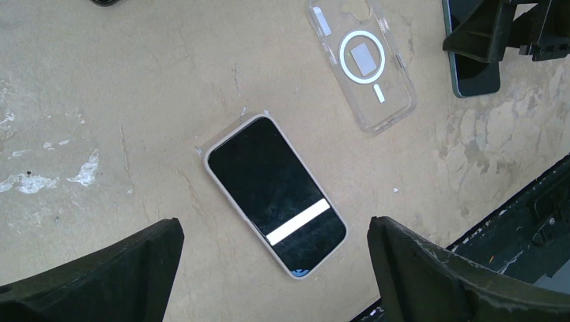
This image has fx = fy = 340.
> Is the separation between the point at (483, 239) and the camera under 40 inches? Answer in JSON.
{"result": true}
> How far away does the point at (81, 119) sit from the point where this was shot? Use inches. A rough figure will do. Answer in JSON.
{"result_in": 11}
> Which of the point at (503, 135) and the point at (153, 73) is at the greater distance from the camera? Answer in JSON.
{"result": "point at (503, 135)"}
> How far do you reckon the point at (283, 226) is from the point at (96, 140)? Use inches. A rough figure will do. Answer in JSON.
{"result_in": 7}
> which one is more distant the point at (251, 251) or the point at (96, 140)
Answer in JSON.
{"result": "point at (251, 251)"}
> From this vantage point, how far off is the point at (283, 226)? Use inches. A rough figure will do. Answer in JSON.
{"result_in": 12}
> Quick check: how far is the point at (251, 251) from the point at (153, 73)? Use inches. A rough figure will do. Answer in JSON.
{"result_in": 7}
